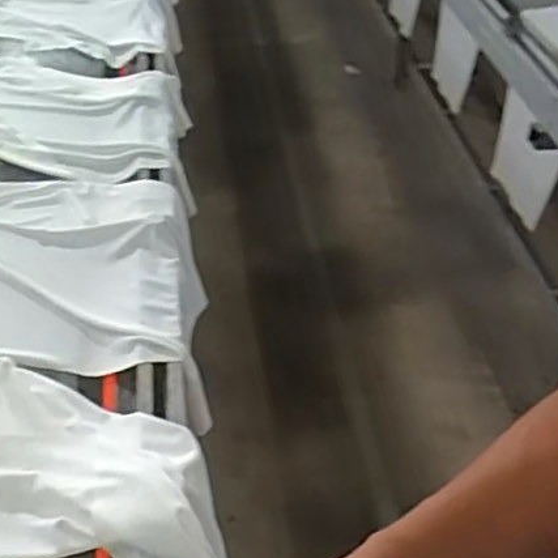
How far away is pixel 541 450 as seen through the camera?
19.69 inches

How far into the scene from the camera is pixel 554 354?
207.3 centimetres

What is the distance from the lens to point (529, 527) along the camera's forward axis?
485mm

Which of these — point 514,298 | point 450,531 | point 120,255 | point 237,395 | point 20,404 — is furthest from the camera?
point 514,298

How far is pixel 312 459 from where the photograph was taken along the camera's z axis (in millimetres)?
1812

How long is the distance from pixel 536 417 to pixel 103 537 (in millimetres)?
414

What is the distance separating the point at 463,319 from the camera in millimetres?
2136

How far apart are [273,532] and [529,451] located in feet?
4.123

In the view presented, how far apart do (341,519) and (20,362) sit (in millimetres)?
1016

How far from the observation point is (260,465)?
1.762 meters

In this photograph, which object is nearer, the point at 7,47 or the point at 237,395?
the point at 7,47

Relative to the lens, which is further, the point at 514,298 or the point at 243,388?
the point at 514,298

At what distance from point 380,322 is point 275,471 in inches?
20.20

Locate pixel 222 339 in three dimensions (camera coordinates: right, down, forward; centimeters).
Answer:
(-15.2, 15.8, 210.4)

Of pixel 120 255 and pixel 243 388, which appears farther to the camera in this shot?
pixel 243 388

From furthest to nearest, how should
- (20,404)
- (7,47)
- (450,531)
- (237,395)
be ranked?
(237,395) → (7,47) → (20,404) → (450,531)

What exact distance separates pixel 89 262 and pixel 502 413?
4.145 ft

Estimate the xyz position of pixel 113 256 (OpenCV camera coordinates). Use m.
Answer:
(-0.225, -0.030, 1.045)

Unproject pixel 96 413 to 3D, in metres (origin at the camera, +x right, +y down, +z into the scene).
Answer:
(-0.203, 0.148, 0.868)

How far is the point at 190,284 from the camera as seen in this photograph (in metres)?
1.073

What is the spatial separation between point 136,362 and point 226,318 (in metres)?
1.229

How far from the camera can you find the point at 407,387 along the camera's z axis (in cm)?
198.1

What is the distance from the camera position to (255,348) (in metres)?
2.148
